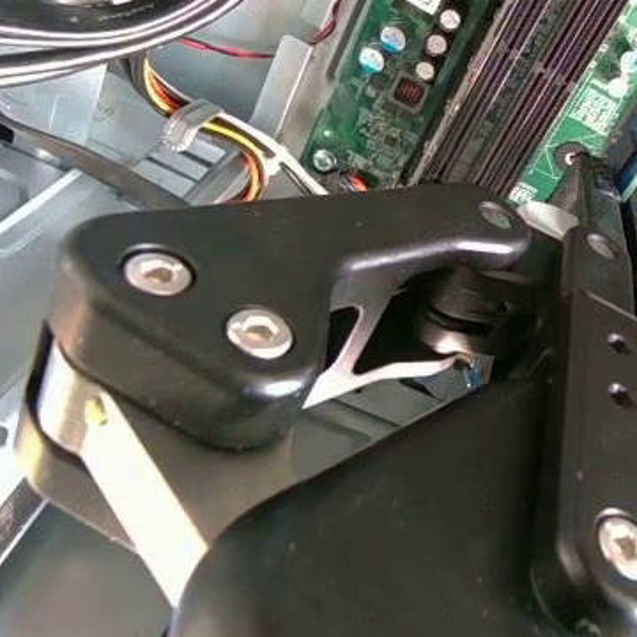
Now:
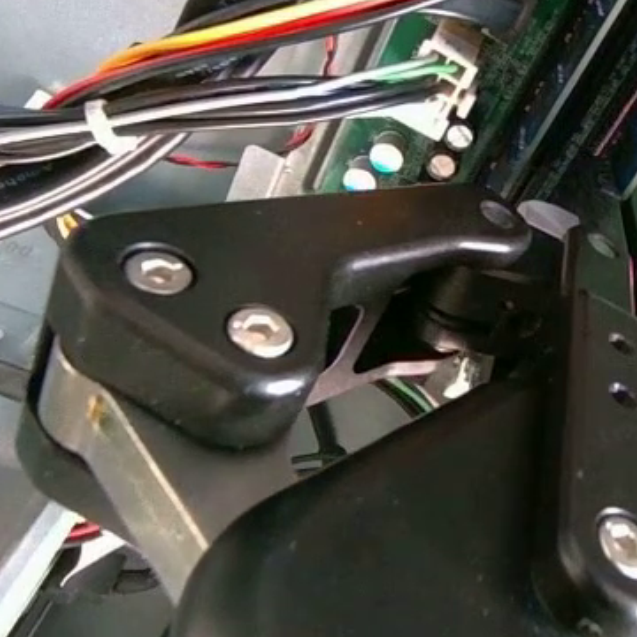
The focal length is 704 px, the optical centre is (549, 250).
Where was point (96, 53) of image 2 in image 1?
out of view
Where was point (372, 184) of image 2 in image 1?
[381, 67]
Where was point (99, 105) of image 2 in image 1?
out of view
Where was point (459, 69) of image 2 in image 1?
out of view
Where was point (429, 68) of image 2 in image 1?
out of view
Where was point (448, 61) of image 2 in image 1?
out of view
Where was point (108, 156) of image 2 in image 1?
out of view
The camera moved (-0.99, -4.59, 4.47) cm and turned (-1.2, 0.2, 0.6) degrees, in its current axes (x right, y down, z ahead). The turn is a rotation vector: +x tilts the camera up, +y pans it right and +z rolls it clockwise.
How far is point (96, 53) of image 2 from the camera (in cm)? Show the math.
Same point in image 1: out of view, so can't triangulate
Depth ≈ 17.5 cm
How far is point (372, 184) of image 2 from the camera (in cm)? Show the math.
Same point in image 1: (381, 67)
Lens distortion: small
With the camera's turn undone = (381, 67) rotated by (1.2, -0.2, -0.6) degrees = (375, 53)
Parallax in y = 53 - 184 = -131 px
Pixels from centre = 53 - 250 = -197 px
Depth = (focal length × move down - pixels from centre × move ahead) / parallax = (704 × (-4.59) - (-197) × 4.47) / (-131) = (-3231.36 - (-880.59)) / (-131) = -2350.77 / (-131) = 17.9 cm
